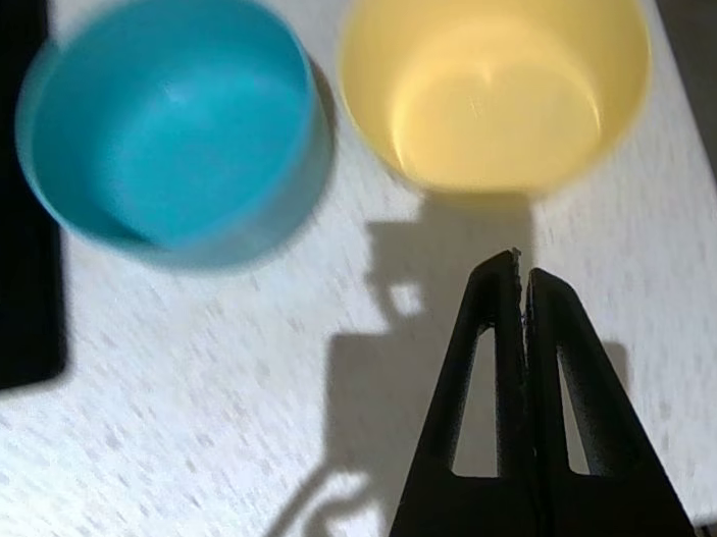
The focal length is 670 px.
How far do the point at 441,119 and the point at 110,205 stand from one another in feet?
0.483

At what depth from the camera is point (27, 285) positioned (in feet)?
1.006

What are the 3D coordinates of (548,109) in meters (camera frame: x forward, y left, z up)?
(0.289, -0.084, 0.070)

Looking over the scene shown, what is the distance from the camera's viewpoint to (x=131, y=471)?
279 mm

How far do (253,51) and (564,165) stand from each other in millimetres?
141

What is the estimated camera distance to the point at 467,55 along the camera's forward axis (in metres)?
0.302

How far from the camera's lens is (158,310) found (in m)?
0.294

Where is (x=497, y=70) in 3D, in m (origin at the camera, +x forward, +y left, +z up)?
(0.299, -0.063, 0.089)

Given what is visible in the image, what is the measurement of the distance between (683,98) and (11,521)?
0.333 meters

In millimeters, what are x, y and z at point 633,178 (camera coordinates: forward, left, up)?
(273, -118, 39)

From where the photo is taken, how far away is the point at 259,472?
0.883 feet

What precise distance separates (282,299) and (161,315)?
5.2 cm

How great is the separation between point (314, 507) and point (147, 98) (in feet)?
0.635

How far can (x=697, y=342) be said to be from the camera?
24.9 centimetres

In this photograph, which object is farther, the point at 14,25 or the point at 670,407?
the point at 14,25

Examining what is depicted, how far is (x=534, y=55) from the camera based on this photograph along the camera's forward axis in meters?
0.294

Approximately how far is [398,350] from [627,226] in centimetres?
10.9

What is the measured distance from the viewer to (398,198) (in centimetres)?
29.1

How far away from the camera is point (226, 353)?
0.931 ft
